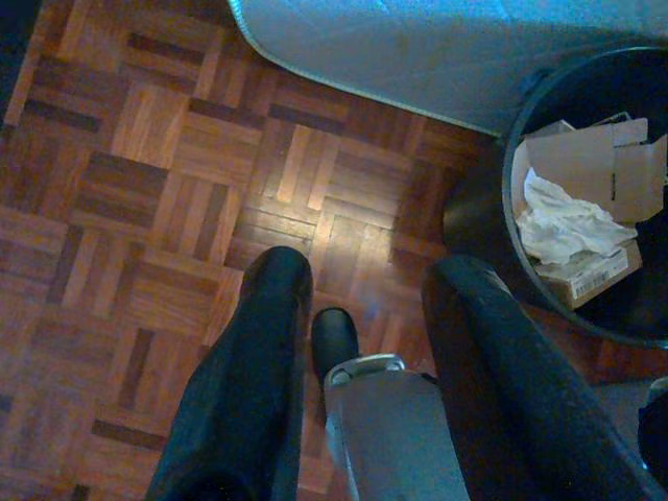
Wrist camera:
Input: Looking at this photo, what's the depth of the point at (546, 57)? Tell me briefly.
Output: Close to 44.4 centimeters.
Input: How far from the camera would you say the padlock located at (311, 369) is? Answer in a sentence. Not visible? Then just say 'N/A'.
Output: N/A
